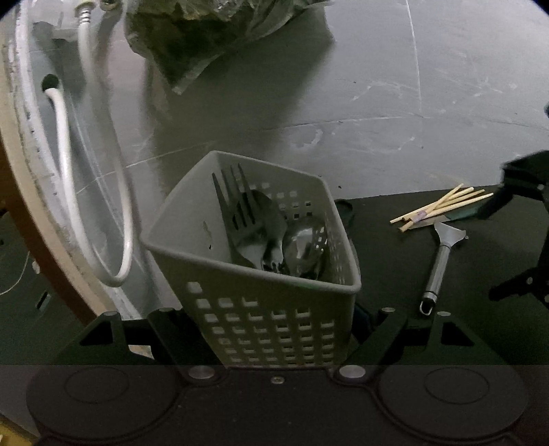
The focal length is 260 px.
Operator: I'm checking: the spot at pixel column 463, row 213 further than 800 millimetres from the camera? Yes or no?
Robot: No
Operator: I'm checking: the spot at pixel column 238, row 331 further than 200 millimetres from the camera? Yes or no?
Robot: No
Operator: I'm checking: the spot at pixel column 271, row 70 further than 190 millimetres from the camera? Yes or no?
Robot: Yes
Operator: I'm checking: the spot at pixel column 364, row 212 further than 310 millimetres from the camera? Yes or no?
Robot: Yes
